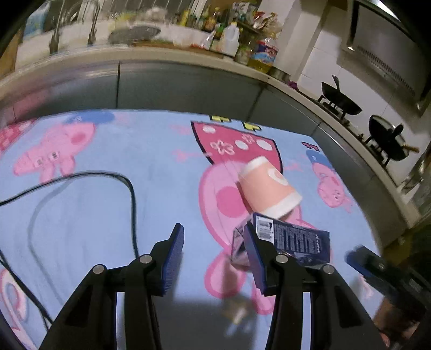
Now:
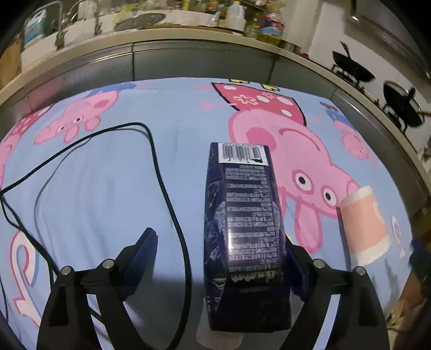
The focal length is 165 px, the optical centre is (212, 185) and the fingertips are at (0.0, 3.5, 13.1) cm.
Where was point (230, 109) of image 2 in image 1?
[205, 161]
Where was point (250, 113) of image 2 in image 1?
[225, 167]
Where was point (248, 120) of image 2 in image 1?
[221, 177]
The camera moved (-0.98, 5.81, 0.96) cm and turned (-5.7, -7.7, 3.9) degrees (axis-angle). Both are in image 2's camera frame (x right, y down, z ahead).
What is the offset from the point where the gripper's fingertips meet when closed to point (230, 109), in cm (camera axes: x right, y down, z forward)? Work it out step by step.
In image 1: (205, 161)
Lens distortion: too large to triangulate
Depth by eye ≈ 24.3 cm
Right of the camera ≈ 2.9 cm
Down from the camera ≈ -12.0 cm
Offset = (right, down, depth) - fingertips = (2.9, -12.0, 24.3) - (0.0, 3.5, 13.1) = (2.9, -15.5, 11.2) cm
If I closed now, would that point be between the fingertips? no
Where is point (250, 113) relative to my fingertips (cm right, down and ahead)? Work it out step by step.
In image 1: (225, 167)
Lens distortion: too large to triangulate
Depth by eye ≈ 24.6 cm
Right of the camera ≈ 6.2 cm
Down from the camera ≈ -11.7 cm
Offset = (right, down, depth) - fingertips = (6.2, -11.7, 24.6) - (0.0, 3.5, 13.1) = (6.2, -15.2, 11.5) cm
If I closed now, would that point be between the fingertips? no
